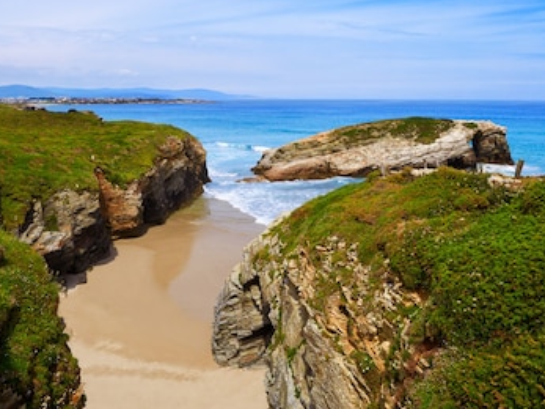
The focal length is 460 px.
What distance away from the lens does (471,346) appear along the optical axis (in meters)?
9.01

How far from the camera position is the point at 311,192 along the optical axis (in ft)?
149

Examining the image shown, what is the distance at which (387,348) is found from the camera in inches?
431

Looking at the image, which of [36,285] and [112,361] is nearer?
[36,285]

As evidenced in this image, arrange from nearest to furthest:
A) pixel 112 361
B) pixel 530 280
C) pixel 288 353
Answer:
pixel 530 280
pixel 288 353
pixel 112 361

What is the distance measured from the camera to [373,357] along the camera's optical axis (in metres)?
11.2

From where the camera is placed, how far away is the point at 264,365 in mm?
17800

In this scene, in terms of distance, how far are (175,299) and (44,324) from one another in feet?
37.2

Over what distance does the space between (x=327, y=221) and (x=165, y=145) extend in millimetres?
28138

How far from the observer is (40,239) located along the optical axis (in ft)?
75.2

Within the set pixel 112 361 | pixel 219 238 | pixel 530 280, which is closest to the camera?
pixel 530 280

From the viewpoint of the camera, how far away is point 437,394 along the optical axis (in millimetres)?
8821

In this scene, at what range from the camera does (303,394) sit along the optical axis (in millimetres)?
13057

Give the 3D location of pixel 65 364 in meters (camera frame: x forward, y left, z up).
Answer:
(11.46, 4.96, -3.78)

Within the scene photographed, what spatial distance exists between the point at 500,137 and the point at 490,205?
171 feet

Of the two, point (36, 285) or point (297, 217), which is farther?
point (297, 217)

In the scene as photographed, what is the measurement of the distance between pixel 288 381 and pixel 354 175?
43.2 m

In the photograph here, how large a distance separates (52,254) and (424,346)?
62.3 feet

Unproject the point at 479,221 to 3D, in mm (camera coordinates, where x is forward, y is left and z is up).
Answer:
(11862, -5372, -402)

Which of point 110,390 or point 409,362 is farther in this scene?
point 110,390

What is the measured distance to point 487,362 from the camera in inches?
334

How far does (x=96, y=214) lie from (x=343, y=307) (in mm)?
17834

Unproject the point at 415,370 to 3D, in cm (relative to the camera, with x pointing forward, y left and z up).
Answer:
(980, -297, -340)
